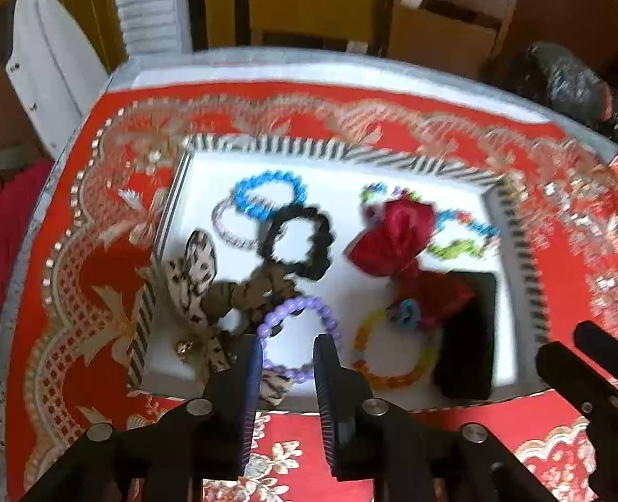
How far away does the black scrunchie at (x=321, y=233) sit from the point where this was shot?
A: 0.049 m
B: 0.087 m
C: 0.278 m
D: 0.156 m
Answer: C
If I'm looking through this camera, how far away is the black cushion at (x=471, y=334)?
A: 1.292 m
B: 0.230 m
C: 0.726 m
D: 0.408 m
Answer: B
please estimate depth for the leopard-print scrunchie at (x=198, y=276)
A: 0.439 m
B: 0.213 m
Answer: B
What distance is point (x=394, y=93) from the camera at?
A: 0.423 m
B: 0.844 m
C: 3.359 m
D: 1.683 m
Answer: A
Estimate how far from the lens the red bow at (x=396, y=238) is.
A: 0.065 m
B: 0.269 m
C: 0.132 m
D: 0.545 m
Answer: B
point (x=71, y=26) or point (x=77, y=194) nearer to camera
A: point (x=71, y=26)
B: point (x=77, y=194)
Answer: B
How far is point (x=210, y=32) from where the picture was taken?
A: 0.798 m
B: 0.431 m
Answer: A
